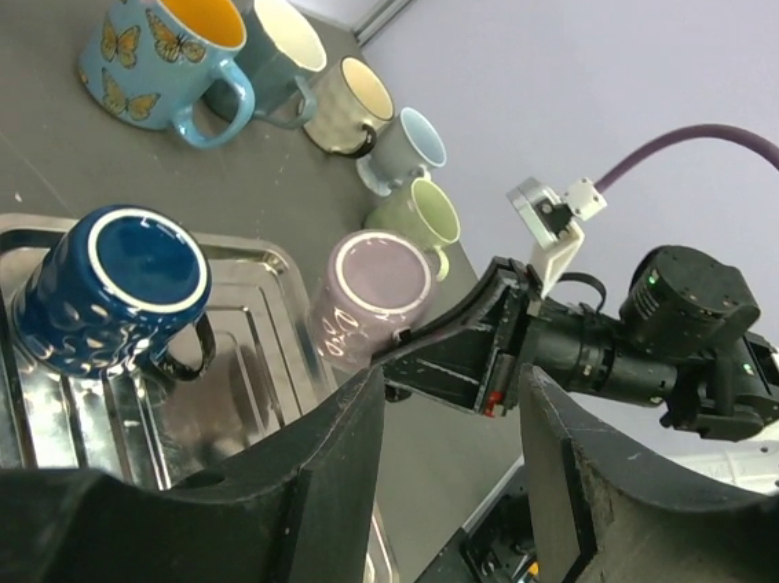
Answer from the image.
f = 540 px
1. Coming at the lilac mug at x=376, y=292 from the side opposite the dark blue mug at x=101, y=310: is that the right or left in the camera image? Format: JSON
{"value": "right"}
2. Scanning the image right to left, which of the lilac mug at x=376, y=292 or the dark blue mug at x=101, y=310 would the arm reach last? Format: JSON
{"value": "the dark blue mug"}
